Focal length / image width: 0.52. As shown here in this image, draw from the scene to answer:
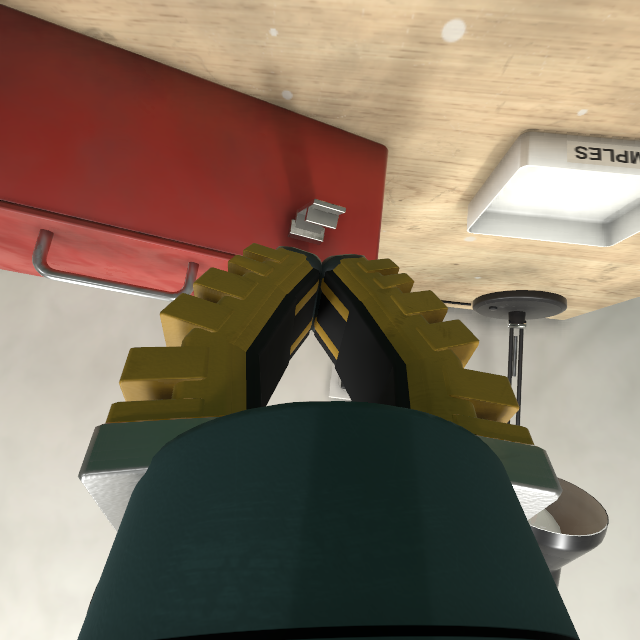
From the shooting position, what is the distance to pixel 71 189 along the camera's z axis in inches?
9.09

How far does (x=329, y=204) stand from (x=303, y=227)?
0.05m

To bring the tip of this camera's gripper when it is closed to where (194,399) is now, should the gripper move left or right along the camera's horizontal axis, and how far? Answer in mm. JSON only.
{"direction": "left", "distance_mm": 22}

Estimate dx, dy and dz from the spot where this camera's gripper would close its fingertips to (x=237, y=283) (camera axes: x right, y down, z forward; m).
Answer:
(-0.021, -0.005, -0.027)

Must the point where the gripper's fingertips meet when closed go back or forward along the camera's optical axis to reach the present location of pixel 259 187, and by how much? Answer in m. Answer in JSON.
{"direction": "forward", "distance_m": 0.155}

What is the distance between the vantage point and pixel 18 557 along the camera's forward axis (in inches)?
28.92

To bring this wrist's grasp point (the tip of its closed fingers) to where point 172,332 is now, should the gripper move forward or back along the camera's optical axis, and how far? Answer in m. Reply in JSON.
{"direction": "back", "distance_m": 0.036}

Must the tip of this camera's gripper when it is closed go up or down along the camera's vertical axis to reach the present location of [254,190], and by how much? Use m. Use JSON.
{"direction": "up", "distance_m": 0.097}

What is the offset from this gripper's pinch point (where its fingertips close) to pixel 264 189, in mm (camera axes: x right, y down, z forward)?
(-43, -99, 156)

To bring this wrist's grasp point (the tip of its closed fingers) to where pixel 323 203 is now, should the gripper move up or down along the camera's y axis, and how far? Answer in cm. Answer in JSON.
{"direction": "up", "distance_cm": 6.9}

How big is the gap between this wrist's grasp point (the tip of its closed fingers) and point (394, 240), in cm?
42.4

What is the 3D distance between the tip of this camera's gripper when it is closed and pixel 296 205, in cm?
18.6

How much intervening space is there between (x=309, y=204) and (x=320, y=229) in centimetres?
4.7

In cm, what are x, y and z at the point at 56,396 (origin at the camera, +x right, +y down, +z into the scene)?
(-61.7, 17.9, 80.4)

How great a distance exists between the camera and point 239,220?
0.26 meters

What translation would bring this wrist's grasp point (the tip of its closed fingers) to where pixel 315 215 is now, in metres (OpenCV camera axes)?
(-0.002, -0.065, 0.112)

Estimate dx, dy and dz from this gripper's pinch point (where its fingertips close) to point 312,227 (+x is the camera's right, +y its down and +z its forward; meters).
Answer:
(-0.005, -0.068, 0.153)

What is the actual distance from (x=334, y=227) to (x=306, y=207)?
0.02 metres

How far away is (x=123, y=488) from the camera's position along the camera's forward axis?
2.11 inches

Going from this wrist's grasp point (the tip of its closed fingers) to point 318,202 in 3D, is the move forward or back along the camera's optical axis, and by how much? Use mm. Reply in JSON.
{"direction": "forward", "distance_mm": 98}
